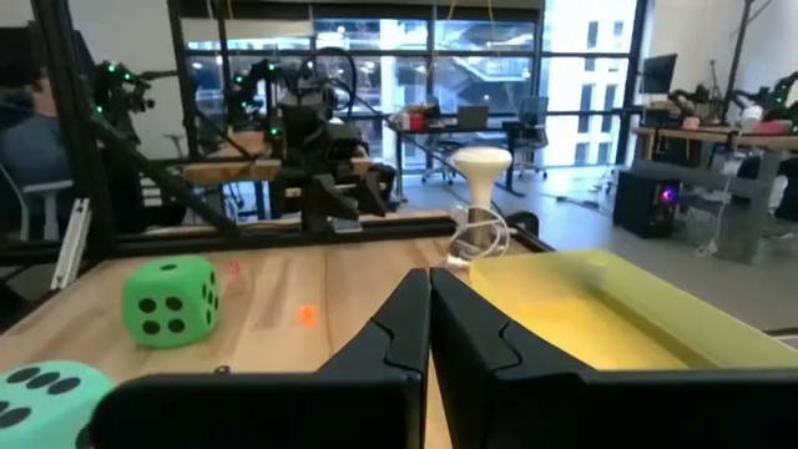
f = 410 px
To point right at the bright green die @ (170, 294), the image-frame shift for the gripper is down.
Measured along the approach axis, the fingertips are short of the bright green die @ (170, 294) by 11 inches.
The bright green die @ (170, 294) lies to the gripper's left.
